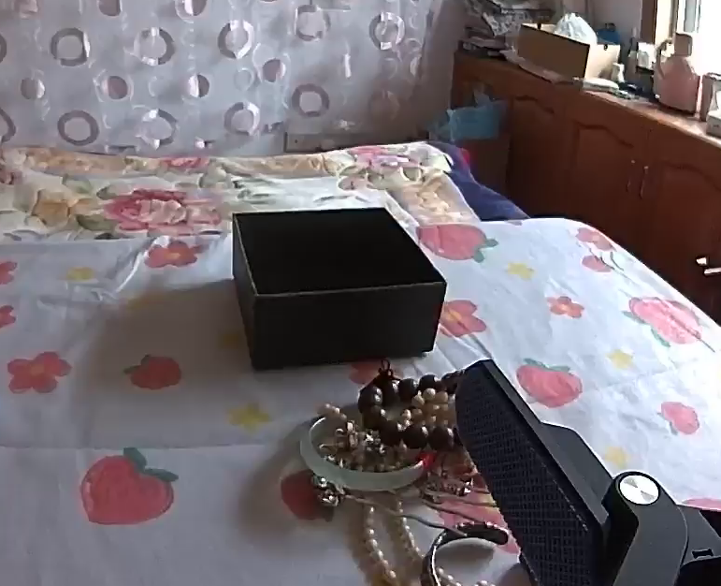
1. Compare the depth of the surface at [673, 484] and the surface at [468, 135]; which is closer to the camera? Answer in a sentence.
The surface at [673, 484] is the nearer one.
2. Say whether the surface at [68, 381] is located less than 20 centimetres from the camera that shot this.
no
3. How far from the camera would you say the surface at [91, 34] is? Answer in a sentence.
The depth is 178.9 centimetres.
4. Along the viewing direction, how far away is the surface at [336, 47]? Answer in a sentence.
It's 214.5 centimetres away.
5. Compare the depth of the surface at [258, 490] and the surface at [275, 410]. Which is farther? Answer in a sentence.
The surface at [275, 410] is deeper.
